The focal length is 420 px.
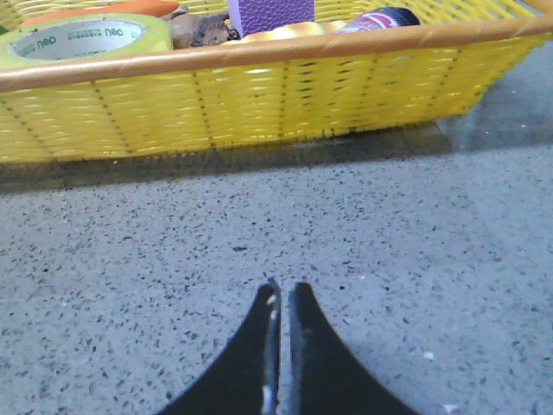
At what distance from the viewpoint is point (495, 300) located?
16.2cm

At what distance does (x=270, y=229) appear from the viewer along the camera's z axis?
0.656 ft

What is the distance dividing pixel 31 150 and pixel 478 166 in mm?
244

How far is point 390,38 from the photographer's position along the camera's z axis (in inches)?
7.24

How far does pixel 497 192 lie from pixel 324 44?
114 millimetres

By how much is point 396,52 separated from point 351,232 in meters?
0.08

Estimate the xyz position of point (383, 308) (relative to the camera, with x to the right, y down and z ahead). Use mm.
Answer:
(39, 42, 162)

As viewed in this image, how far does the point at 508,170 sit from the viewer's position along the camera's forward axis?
0.23 metres

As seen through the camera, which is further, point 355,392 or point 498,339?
point 498,339

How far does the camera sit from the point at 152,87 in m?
0.20

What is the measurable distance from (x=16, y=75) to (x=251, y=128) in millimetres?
110

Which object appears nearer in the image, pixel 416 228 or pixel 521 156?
pixel 416 228

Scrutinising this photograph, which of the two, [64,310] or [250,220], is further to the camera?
[250,220]

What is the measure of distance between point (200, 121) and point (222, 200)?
0.142ft

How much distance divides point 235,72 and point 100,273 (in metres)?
0.11

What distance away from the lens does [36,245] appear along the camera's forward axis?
199 millimetres

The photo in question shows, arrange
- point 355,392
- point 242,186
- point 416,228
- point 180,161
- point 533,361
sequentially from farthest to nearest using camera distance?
point 180,161 → point 242,186 → point 416,228 → point 533,361 → point 355,392

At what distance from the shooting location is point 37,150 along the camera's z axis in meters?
0.23

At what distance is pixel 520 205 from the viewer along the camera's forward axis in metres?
0.20

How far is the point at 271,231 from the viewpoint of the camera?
19.9cm

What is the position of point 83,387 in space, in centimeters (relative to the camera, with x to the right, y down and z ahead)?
(-6.6, 6.3, 14.3)

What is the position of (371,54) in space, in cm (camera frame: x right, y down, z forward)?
(4.1, -6.4, 19.0)

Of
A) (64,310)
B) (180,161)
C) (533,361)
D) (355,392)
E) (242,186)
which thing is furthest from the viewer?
(180,161)
